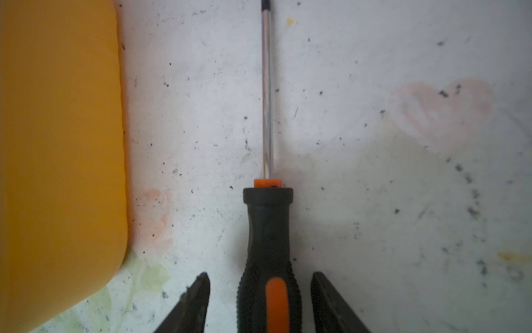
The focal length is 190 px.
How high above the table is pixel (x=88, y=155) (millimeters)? 29 millimeters
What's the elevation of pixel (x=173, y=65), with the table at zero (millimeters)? 0 millimeters
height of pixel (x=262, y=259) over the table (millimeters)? 23 millimeters
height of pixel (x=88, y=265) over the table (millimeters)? 28 millimeters
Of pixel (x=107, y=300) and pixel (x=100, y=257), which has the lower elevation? pixel (x=107, y=300)
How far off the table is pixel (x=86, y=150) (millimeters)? 29 millimeters
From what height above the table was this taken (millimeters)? 102 millimeters
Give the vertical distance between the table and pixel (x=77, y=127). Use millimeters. 33 millimeters
